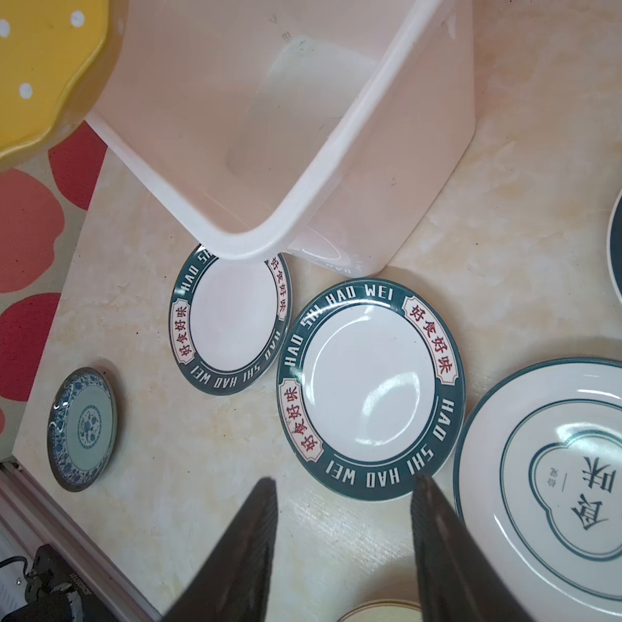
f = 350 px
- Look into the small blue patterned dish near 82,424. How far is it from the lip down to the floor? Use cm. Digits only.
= 1.2
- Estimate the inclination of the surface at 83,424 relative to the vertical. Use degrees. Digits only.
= 89
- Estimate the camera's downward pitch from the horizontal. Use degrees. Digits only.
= 58
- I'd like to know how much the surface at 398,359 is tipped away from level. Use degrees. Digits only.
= 1
